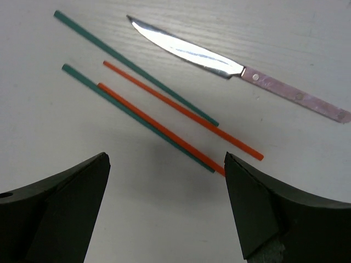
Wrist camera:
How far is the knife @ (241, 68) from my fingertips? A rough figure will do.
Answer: That's about 12 centimetres.
